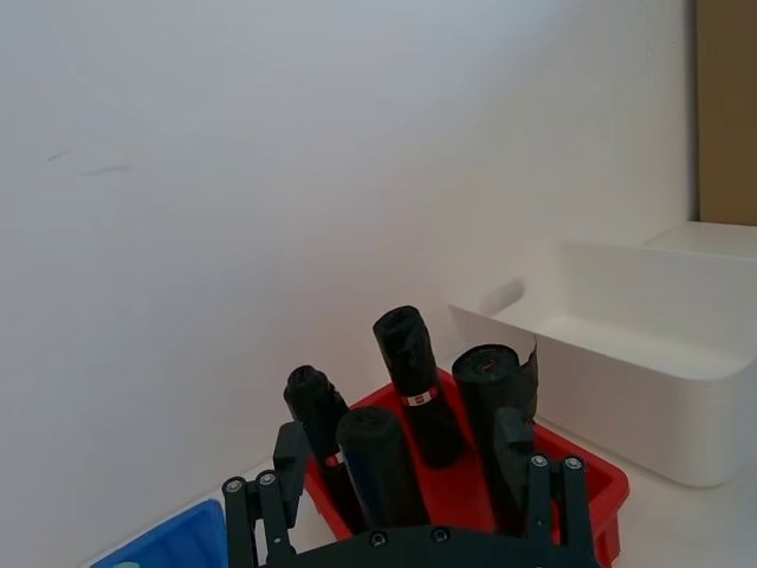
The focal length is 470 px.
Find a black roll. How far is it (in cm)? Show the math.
Location: (400, 331)
Edges: (399, 395), (438, 380)
Span in pixels = √((438 − 399)² + (395 − 380)²) = 42 px
True span ≈ 3.7 cm
Depth = focal length × true span / span in pixels = 470 × 3.7 / 42 = 41.4 cm
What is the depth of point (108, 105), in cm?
40.7
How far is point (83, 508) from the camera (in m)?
0.453
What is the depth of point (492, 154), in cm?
60.7
